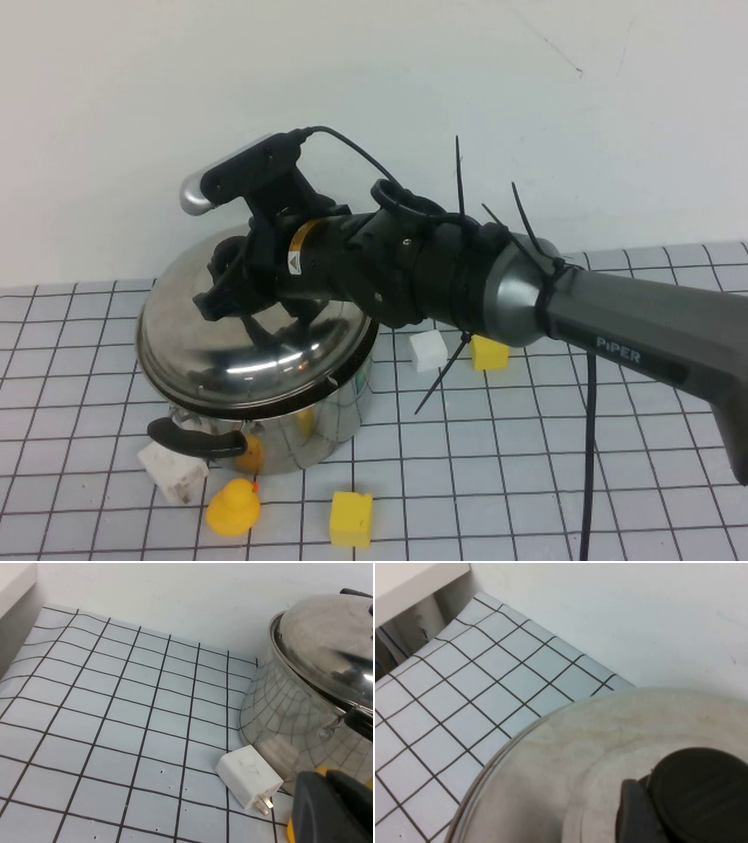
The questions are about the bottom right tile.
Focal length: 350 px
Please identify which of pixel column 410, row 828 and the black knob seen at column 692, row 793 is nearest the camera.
The black knob seen at column 692, row 793.

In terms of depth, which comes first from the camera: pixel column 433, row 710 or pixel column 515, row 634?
Pixel column 433, row 710.

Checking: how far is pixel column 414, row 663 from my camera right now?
46.8 cm.

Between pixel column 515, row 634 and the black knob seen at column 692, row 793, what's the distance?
42.2 cm.

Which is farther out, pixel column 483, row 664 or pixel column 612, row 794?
Pixel column 483, row 664.

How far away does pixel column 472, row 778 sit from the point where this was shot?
36.8 cm.

